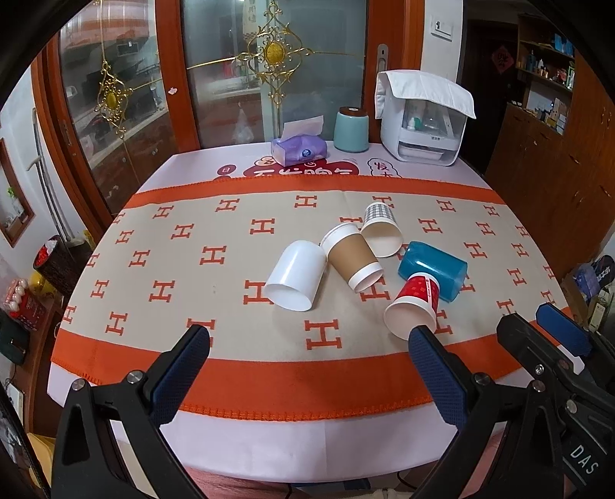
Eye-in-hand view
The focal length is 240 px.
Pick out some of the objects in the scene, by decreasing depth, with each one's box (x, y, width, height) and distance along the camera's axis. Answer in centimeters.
1. teal canister: [334, 107, 35, 45], 62.7 cm
2. purple tissue pack: [271, 134, 56, 33], 59.3 cm
3. white storage box: [375, 70, 100, 96], 54.7 cm
4. white cloth: [375, 69, 101, 50], 46.1 cm
5. white plastic cup: [361, 202, 42, 56], 36.9 cm
6. brown paper cup: [321, 222, 63, 70], 32.8 cm
7. white plastic cup: [263, 240, 64, 71], 29.6 cm
8. red paper cup: [384, 273, 56, 67], 25.4 cm

